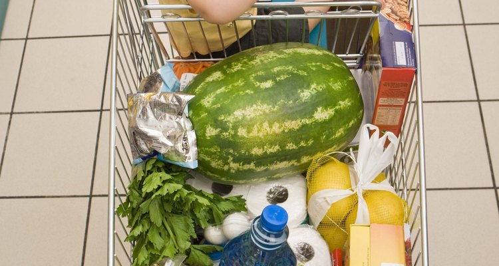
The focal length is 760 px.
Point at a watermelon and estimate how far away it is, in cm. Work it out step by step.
Pixel: (272, 112)
Edge pixels: (196, 135), (356, 84)
Span in pixels = √((356 − 196)² + (135 − 84)²) = 168 px
Physical span ≈ 29.7 cm
Distance = focal length × physical span / span in pixels = 760 × 29.7 / 168 = 134.4 cm
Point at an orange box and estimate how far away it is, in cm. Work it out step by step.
Pixel: (392, 98)
Edge pixels: (384, 131), (400, 68)
Span in pixels = √((400 − 384)² + (131 − 68)²) = 65 px
Physical span ≈ 11.7 cm
Distance = focal length × physical span / span in pixels = 760 × 11.7 / 65 = 136.8 cm
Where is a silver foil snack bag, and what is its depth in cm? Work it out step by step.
Pixel: (162, 128)
Edge pixels: (136, 93), (189, 167)
Span in pixels = √((189 − 136)² + (167 − 93)²) = 91 px
Physical span ≈ 15.8 cm
Distance = focal length × physical span / span in pixels = 760 × 15.8 / 91 = 132.0 cm
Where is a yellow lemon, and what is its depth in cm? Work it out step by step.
Pixel: (381, 209)
Edge pixels: (350, 213), (406, 206)
Span in pixels = √((406 − 350)² + (213 − 206)²) = 56 px
Physical span ≈ 9.9 cm
Distance = focal length × physical span / span in pixels = 760 × 9.9 / 56 = 134.4 cm
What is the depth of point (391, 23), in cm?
138.1
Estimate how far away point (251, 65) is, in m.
1.363
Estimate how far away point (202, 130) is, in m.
1.320
